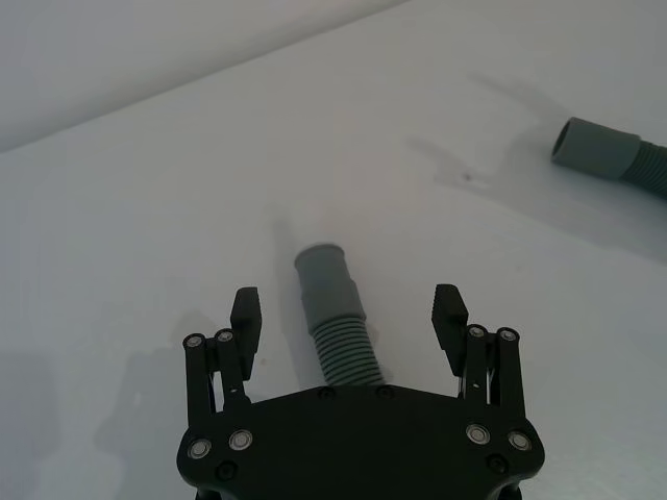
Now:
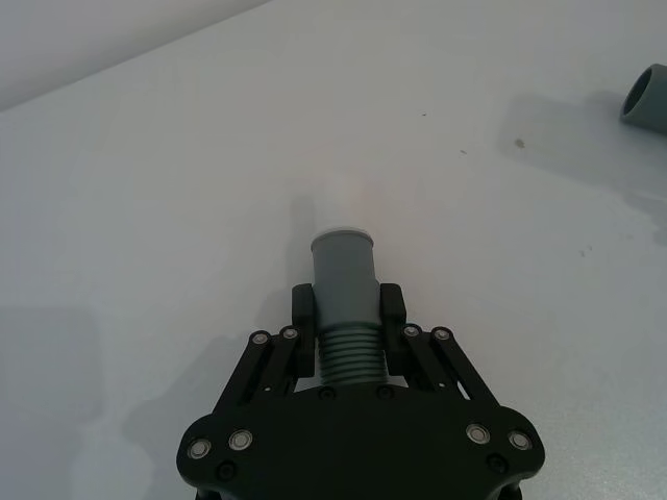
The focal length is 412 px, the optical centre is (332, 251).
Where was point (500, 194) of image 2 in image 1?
[449, 219]
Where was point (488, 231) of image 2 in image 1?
[437, 249]
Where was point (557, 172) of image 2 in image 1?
[496, 202]
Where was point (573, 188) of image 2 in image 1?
[509, 215]
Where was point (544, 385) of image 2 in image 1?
hidden
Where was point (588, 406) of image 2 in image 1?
hidden
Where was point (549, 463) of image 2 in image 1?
hidden
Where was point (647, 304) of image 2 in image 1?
[565, 308]
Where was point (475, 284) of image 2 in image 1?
[425, 291]
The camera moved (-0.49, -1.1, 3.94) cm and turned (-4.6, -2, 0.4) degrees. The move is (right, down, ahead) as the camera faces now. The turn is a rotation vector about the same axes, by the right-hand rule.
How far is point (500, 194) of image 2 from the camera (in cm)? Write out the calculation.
In image 1: (449, 219)
Lens distortion: small
Without the rotation = (449, 219) rotated by (4.6, 2, -0.4) degrees = (466, 184)
Parallax in x = 466 - 500 = -34 px
Pixels from centre = 466 - 332 = 134 px
Depth = (focal length * move right - pixels from centre * move ahead) / parallax = (412 * (-0.49) - 134 * 3.94) / (-34) = (-201.88 - 527.96) / (-34) = -729.84 / (-34) = 21.5 cm
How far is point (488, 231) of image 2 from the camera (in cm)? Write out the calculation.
In image 1: (437, 249)
Lens distortion: small
Without the rotation = (437, 249) rotated by (4.6, 2, -0.4) degrees = (453, 215)
Parallax in x = 453 - 488 = -35 px
Pixels from centre = 453 - 332 = 121 px
Depth = (focal length * move right - pixels from centre * move ahead) / parallax = (412 * (-0.49) - 121 * 3.94) / (-35) = (-201.88 - 476.74) / (-35) = -678.62 / (-35) = 19.4 cm
